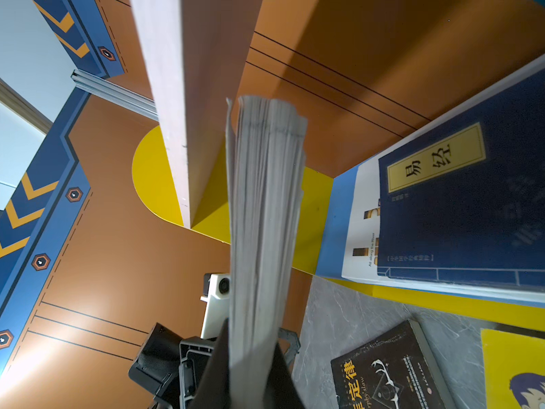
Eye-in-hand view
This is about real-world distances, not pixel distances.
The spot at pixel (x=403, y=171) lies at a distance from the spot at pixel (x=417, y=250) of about 0.080m.
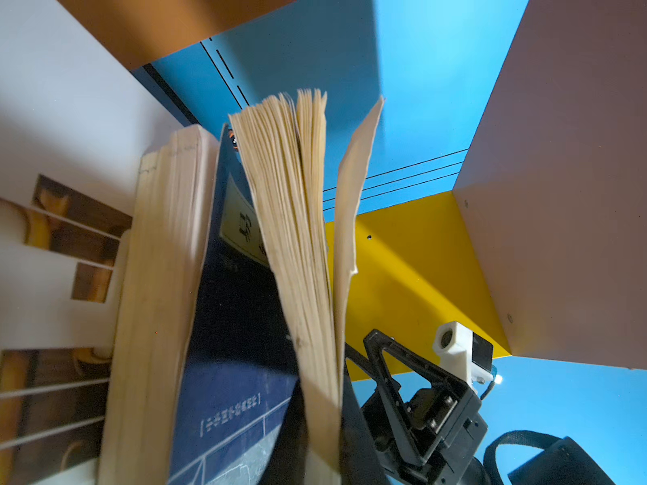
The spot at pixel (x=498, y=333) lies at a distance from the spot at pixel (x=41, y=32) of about 0.407m.
